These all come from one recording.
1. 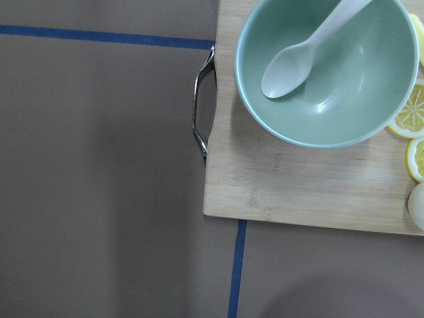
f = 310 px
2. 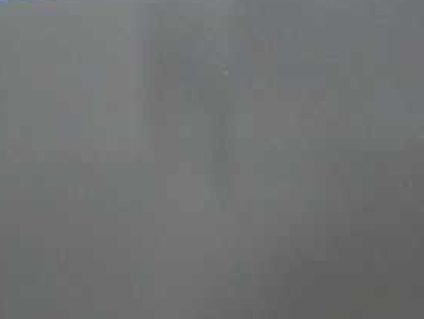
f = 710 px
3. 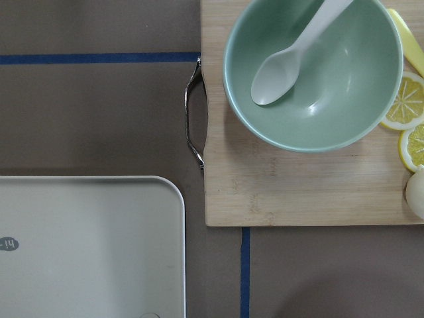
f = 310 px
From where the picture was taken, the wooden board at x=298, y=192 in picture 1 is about 12.5 inches away.
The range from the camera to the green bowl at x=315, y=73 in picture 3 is 11.4 inches.
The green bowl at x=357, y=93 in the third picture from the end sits 10.8 inches from the camera.
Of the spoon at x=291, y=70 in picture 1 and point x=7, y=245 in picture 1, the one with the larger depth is point x=7, y=245 in picture 1.
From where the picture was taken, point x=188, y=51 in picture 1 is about 12.8 inches away.
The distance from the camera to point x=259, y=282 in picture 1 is 13.3 inches.
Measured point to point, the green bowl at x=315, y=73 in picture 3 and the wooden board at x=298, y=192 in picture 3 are 4.7 inches apart.
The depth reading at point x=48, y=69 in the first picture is 13.3 inches.
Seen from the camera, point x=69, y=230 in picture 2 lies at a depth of 13.1 inches.
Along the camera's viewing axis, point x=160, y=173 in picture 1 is 13.3 inches out.
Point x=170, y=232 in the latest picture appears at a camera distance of 13.4 inches.
